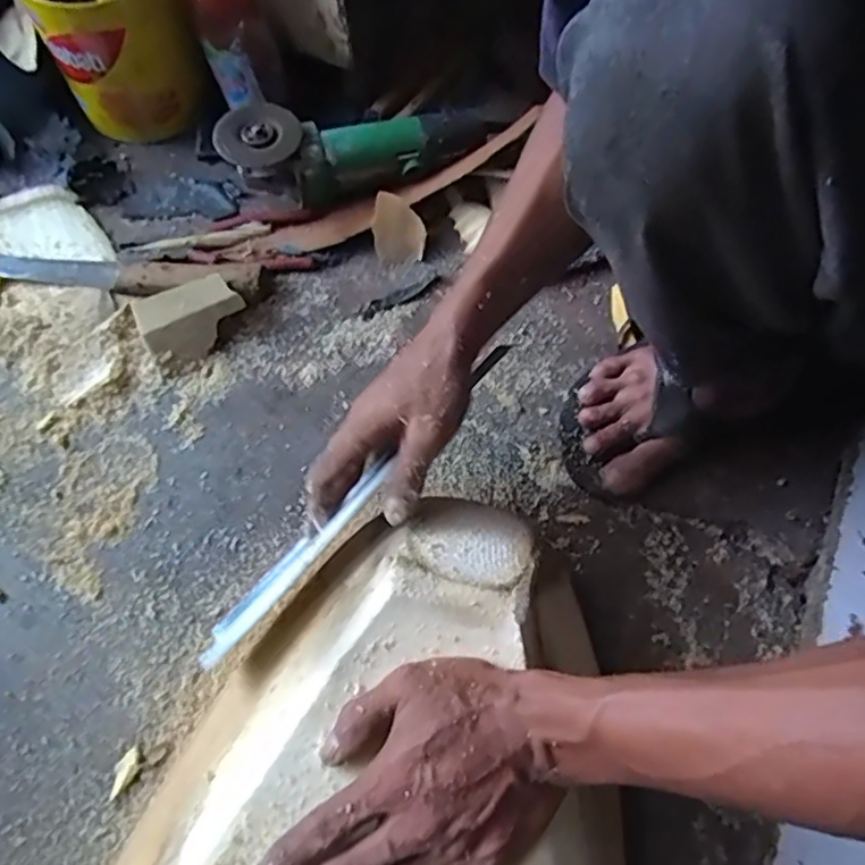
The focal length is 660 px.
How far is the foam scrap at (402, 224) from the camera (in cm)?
65.6
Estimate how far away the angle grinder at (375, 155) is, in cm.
66.8
